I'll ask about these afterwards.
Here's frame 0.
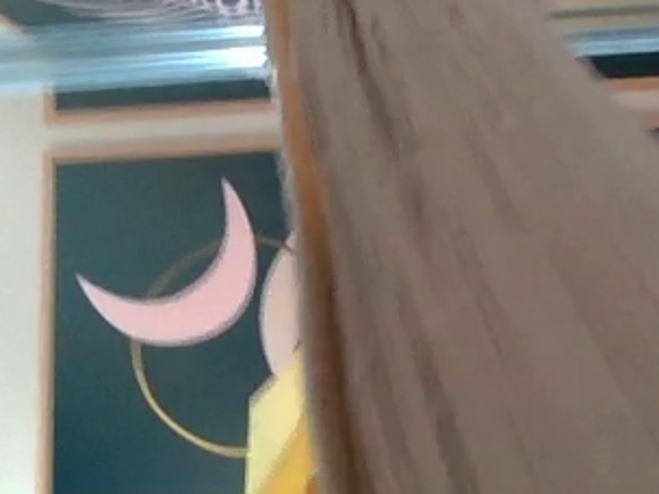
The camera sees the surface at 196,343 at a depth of 768 millimeters.
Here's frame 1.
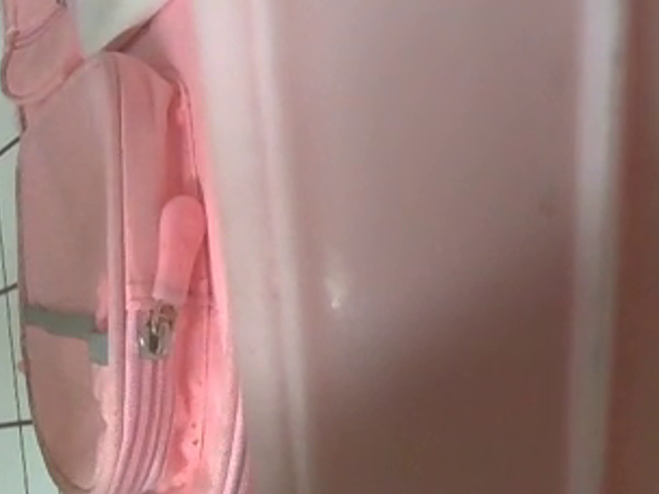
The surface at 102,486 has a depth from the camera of 272 millimeters.
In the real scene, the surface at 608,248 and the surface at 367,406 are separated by 16 millimeters, point to point.
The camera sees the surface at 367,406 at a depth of 48 millimeters.
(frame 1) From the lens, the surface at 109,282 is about 265 millimeters away.
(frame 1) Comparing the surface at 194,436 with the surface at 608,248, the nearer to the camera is the surface at 608,248.
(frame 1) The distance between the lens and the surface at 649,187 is 43 millimeters.
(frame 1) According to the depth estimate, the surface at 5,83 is 450 millimeters from the camera.
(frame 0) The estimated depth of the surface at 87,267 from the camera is 806 millimeters.
